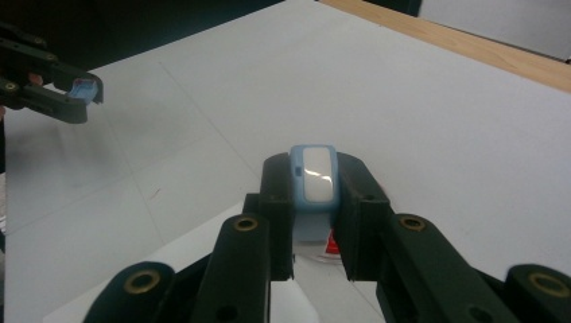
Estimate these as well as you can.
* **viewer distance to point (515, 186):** 23 centimeters
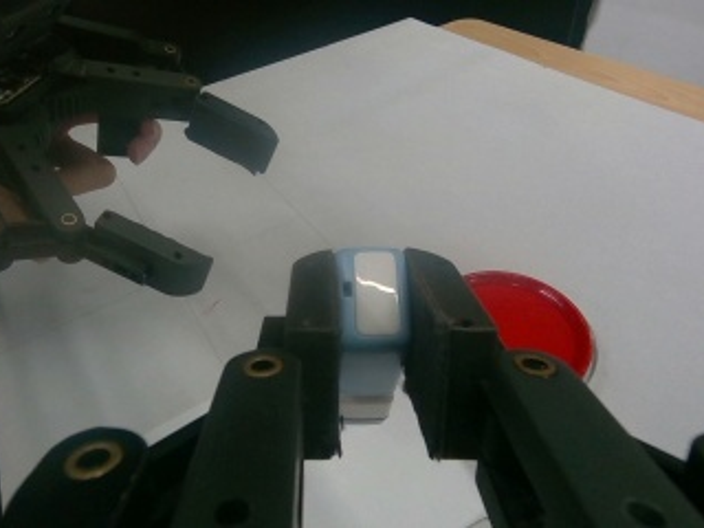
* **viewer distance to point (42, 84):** 17 centimeters
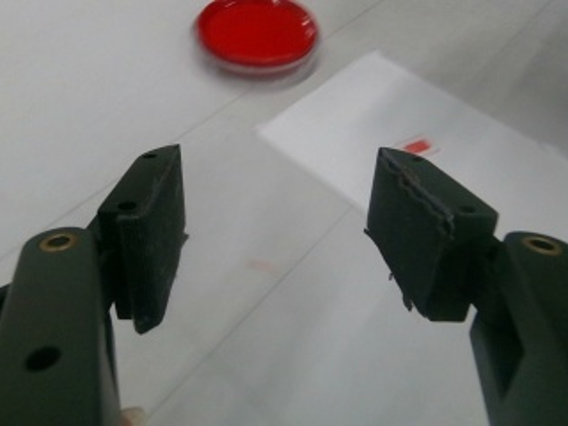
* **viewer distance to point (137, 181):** 9 centimeters
